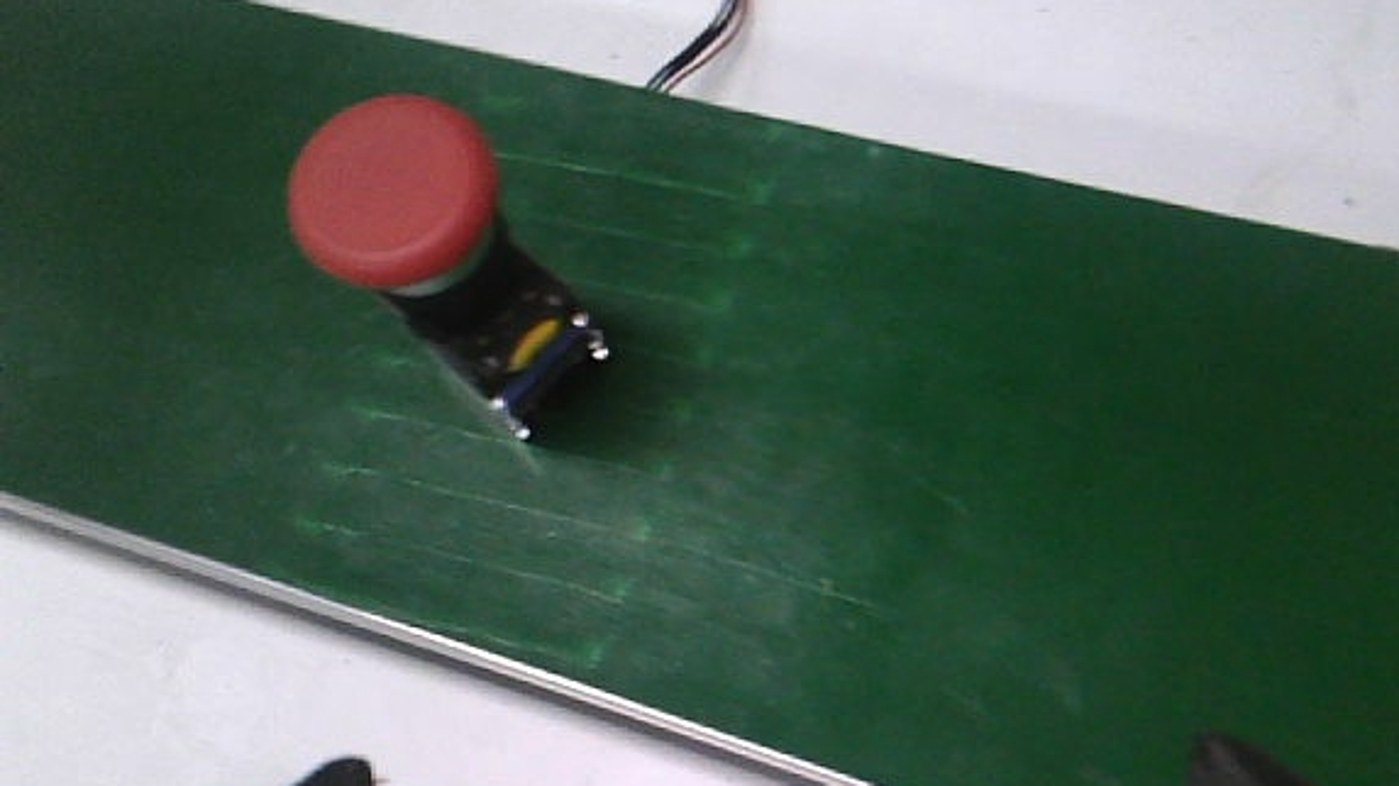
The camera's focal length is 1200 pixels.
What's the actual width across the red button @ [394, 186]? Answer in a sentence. Width-wise, the red button @ [394, 186] comes in at 3.7 centimetres.
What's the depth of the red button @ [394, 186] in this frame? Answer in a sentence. The camera is separated from the red button @ [394, 186] by 21.2 centimetres.
